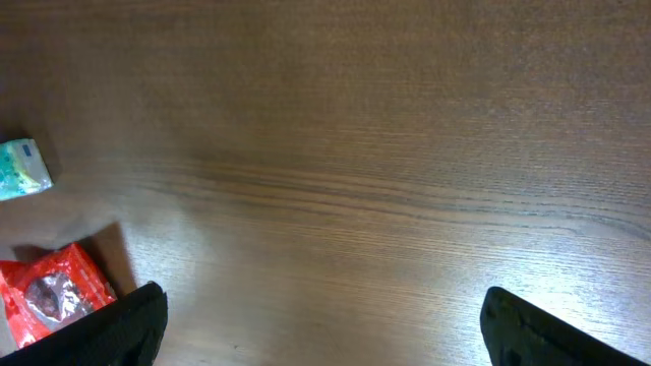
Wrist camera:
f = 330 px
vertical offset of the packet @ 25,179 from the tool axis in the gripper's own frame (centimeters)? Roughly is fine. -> Down: 6 cm
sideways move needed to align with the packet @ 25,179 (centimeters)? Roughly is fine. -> Left: 30 cm
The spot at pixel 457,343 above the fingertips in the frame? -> No
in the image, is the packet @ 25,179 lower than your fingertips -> No
